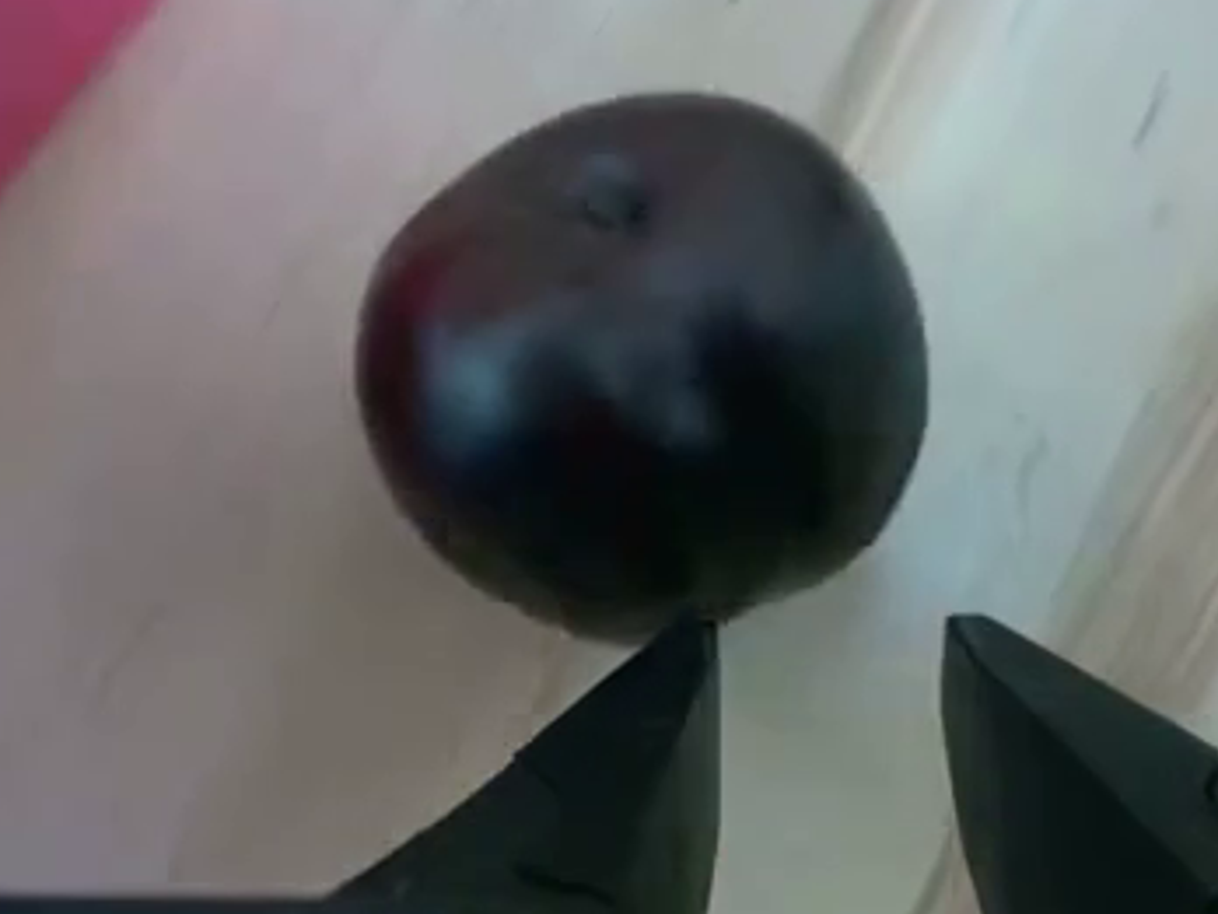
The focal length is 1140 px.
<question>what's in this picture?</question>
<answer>a shiny, dark purple, round fruit-like object sits on a pale wooden surface, with two black gripper fingers reaching in from the bottom and a bit of something pink in the top left corner.</answer>
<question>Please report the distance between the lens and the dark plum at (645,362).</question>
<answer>roughly 9.7cm</answer>
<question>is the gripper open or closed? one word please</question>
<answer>open</answer>
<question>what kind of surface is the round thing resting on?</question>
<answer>a pale wooden surface</answer>
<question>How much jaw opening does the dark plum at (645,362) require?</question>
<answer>roughly 5.5cm</answer>
